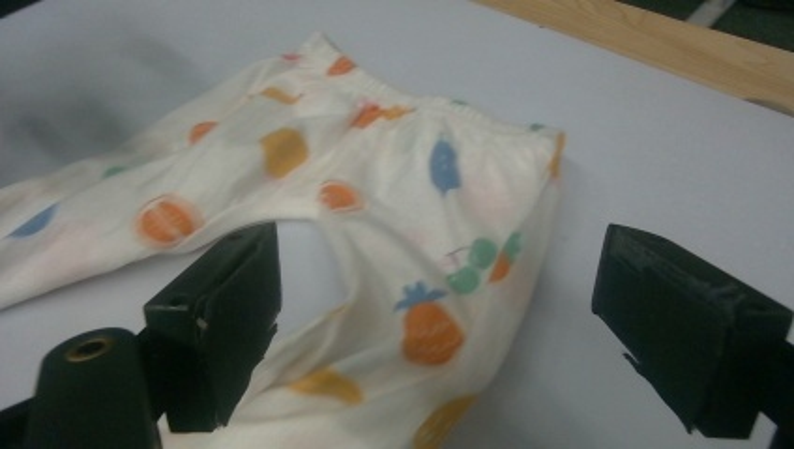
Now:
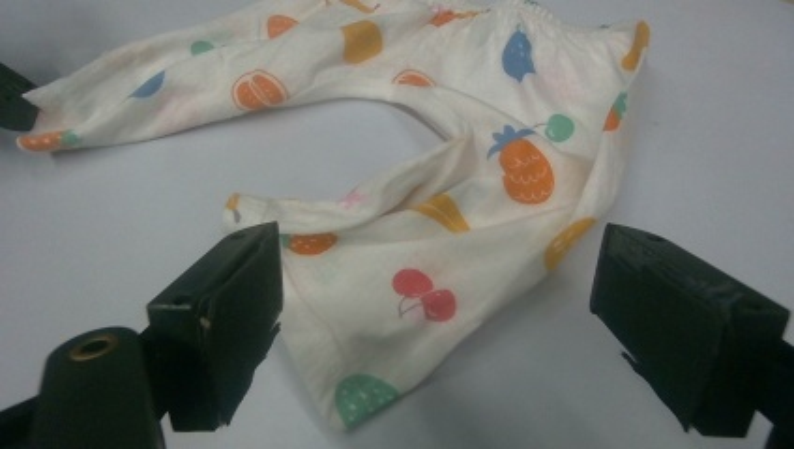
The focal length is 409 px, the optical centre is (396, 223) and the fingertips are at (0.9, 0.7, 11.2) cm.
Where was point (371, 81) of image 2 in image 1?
[294, 200]
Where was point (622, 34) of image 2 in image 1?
[548, 141]
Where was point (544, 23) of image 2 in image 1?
[471, 126]
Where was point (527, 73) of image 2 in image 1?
[450, 189]
